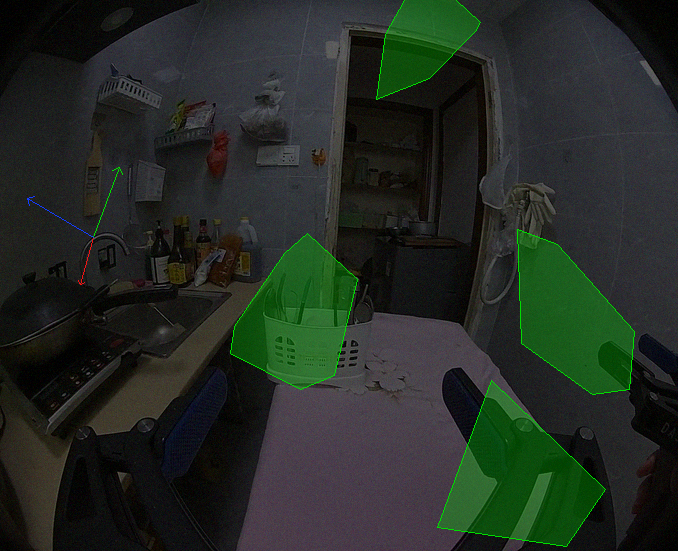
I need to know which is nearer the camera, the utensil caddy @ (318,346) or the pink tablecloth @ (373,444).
the pink tablecloth
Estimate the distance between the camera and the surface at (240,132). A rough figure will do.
86 cm
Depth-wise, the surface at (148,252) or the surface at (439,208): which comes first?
the surface at (148,252)
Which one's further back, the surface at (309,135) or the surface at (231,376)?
the surface at (231,376)
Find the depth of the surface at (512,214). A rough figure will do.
84 cm
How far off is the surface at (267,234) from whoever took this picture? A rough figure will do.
101 cm
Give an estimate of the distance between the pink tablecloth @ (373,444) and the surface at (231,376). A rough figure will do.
90 cm
